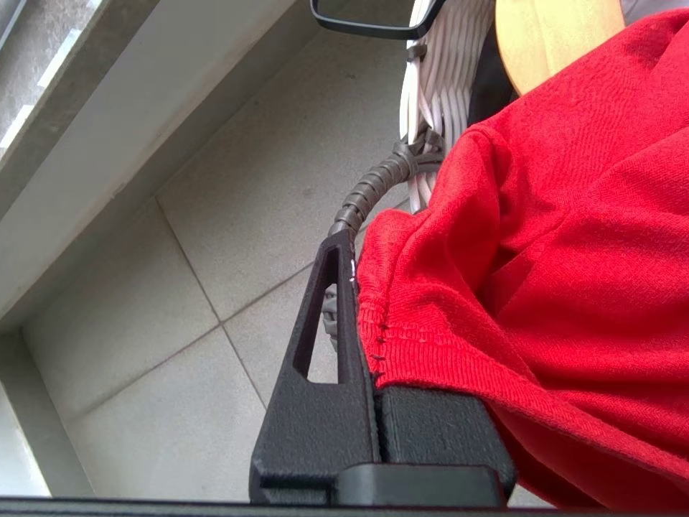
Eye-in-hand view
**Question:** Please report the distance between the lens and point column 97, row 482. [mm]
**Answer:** Looks like 992 mm.

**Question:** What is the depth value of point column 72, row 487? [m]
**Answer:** Approximately 0.971 m.

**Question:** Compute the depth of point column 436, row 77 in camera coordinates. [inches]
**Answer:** About 8.9 in from the camera.

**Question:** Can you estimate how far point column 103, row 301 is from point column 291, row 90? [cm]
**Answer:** About 54.7 cm, straight-line.

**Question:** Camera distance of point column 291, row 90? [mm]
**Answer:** Roughly 611 mm.

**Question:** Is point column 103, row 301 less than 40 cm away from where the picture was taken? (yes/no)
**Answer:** No

